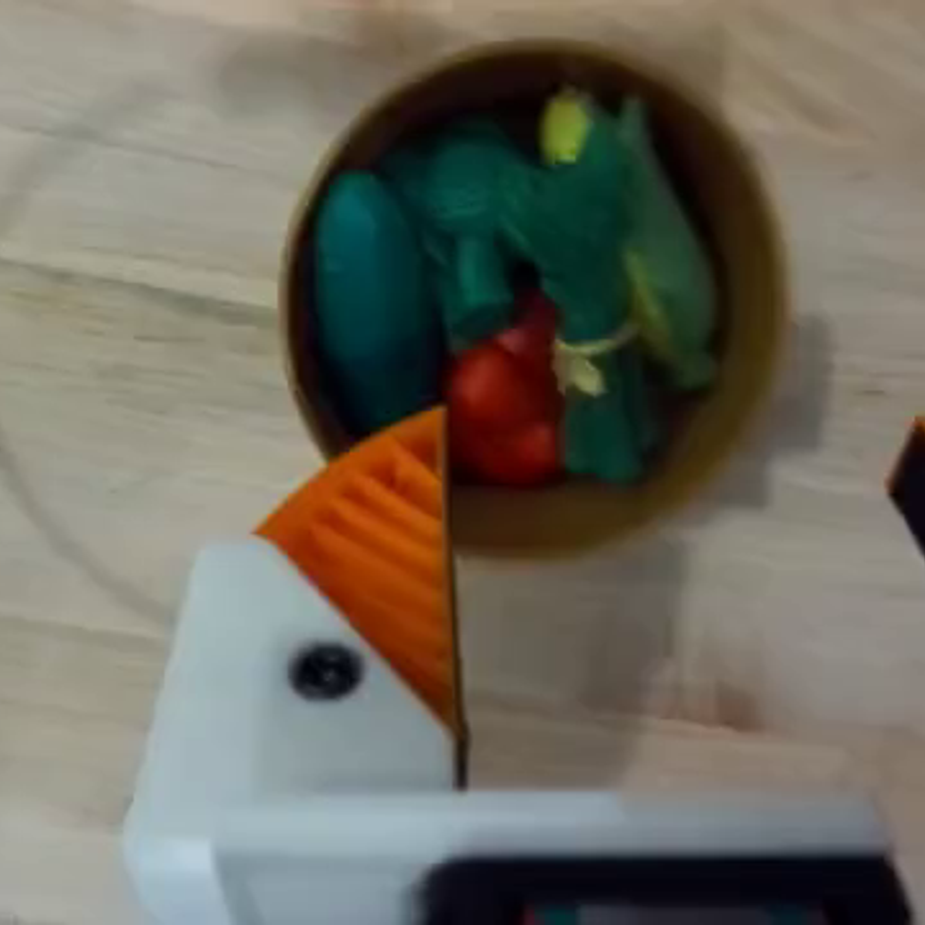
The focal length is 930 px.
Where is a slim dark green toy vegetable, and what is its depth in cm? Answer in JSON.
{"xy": [371, 304], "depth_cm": 28.0}
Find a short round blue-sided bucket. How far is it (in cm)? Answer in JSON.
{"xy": [528, 283], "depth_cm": 29.6}
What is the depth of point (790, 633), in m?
0.37
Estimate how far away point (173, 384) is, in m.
0.36
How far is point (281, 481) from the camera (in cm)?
36.2
